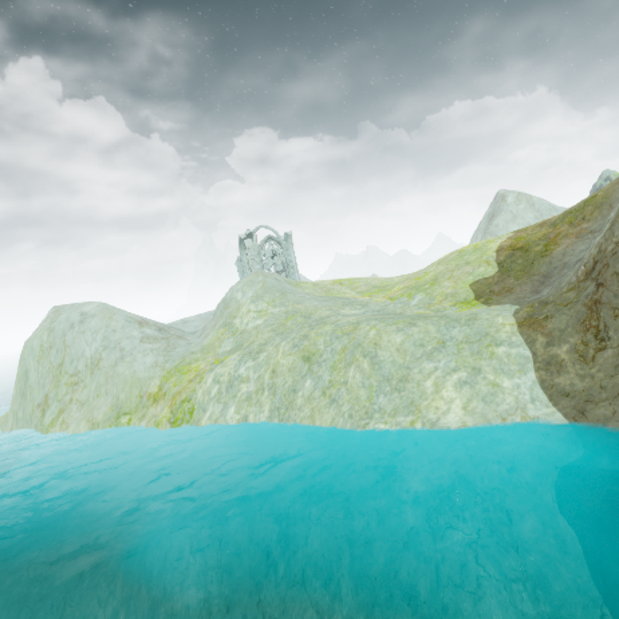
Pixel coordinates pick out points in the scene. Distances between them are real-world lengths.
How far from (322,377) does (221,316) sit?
13781 millimetres

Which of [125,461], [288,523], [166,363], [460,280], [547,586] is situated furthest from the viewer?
[166,363]

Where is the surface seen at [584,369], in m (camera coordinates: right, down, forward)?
(10.16, 2.22, 15.02)

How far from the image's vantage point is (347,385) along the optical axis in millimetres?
19606

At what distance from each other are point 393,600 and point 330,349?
11.6 m

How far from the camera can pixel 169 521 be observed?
18234 millimetres

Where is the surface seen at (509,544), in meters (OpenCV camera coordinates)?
(5.93, 6.97, 11.94)

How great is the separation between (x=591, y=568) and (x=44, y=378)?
117 feet

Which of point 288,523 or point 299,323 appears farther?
point 299,323

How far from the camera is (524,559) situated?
1156 centimetres

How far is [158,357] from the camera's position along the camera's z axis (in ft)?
99.0

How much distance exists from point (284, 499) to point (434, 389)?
297 inches

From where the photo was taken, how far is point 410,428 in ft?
53.8

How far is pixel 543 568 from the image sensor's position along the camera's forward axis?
11.3m

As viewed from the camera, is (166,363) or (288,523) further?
(166,363)

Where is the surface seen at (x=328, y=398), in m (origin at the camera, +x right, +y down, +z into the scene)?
(0.95, 4.20, 19.81)

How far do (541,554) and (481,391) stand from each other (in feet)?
19.7

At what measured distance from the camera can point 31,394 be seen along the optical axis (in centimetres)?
3335

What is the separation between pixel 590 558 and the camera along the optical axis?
11.1m

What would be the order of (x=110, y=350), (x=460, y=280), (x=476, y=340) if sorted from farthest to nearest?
(x=110, y=350)
(x=460, y=280)
(x=476, y=340)

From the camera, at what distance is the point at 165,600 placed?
16.3 metres

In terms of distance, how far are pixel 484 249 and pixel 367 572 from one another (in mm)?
22507

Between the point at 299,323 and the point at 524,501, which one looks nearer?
the point at 524,501
